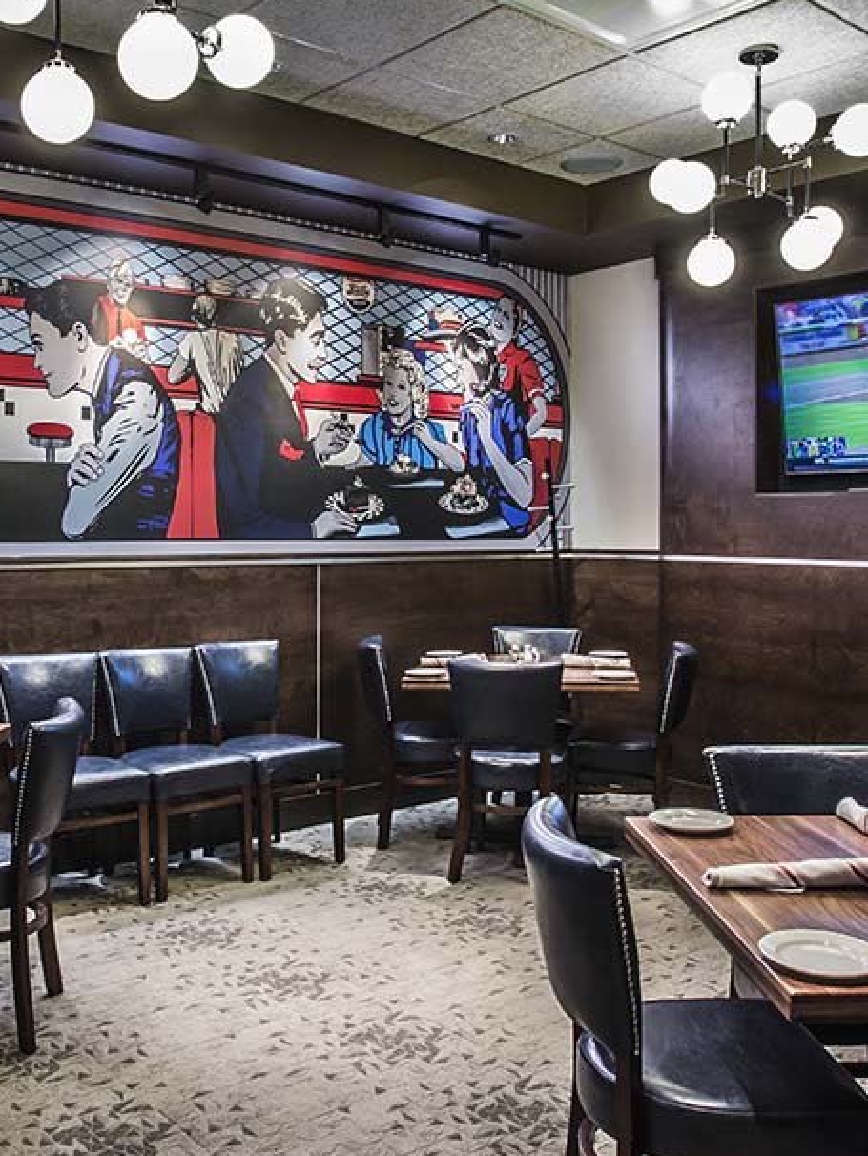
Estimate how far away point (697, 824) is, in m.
2.812
